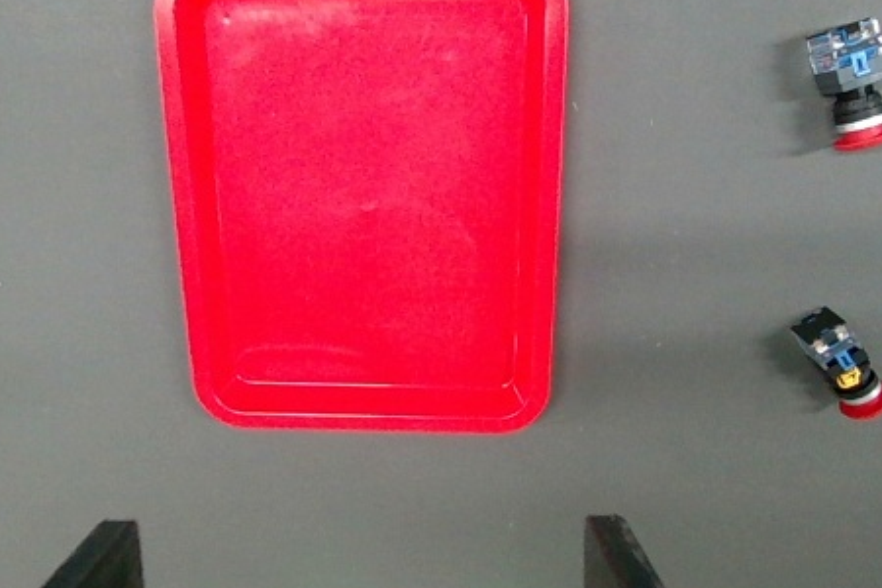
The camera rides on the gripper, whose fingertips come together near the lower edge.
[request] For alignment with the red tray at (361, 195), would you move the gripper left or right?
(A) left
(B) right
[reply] (A)
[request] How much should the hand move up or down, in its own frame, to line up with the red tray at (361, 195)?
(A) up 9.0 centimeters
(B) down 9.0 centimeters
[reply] (A)
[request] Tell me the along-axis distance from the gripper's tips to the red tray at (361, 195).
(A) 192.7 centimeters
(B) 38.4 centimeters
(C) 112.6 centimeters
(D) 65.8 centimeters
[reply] (B)
